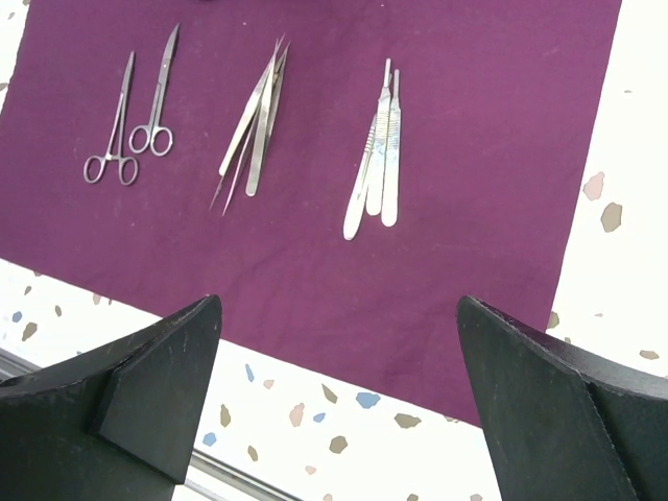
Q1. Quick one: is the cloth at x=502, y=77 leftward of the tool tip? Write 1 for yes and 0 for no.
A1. 0

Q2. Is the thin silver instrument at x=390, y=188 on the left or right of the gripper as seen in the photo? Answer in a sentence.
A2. The side of the gripper that the thin silver instrument at x=390, y=188 is on is the right.

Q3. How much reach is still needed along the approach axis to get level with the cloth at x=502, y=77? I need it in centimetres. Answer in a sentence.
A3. The gripper's remaining advance to be level with the cloth at x=502, y=77 is 21.0 cm.

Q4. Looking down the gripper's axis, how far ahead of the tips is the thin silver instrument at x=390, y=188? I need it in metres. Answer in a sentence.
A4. The along-axis distance from the fingertips to the thin silver instrument at x=390, y=188 works out to 0.161 m.

